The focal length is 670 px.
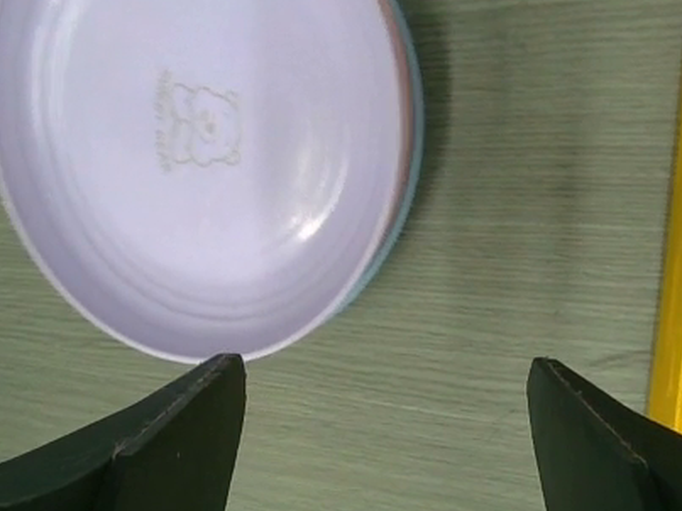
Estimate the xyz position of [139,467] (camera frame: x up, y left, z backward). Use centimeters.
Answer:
(-2.9, 2.7, -9.0)

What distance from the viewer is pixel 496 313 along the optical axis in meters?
0.272

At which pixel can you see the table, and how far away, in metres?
(528,134), 0.255 metres

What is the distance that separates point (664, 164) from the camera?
0.236m

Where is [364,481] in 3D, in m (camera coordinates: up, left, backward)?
(-0.108, -0.011, -0.311)

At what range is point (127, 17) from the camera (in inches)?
11.43

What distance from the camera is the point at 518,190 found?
26.0cm

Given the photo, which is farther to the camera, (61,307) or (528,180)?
(61,307)

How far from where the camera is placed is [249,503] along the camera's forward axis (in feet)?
1.122

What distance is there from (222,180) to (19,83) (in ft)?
0.325

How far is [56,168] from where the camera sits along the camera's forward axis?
1.033 ft

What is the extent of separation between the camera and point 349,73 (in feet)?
0.856

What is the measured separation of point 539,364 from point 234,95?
0.193 metres

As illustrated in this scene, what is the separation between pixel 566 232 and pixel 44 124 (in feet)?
0.766

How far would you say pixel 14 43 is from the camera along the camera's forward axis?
29.8cm

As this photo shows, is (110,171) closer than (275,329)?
No

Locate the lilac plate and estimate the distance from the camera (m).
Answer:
[190, 117], 0.294 m

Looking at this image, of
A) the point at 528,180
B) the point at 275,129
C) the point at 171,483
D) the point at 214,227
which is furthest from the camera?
the point at 214,227

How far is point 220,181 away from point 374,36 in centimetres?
9.5
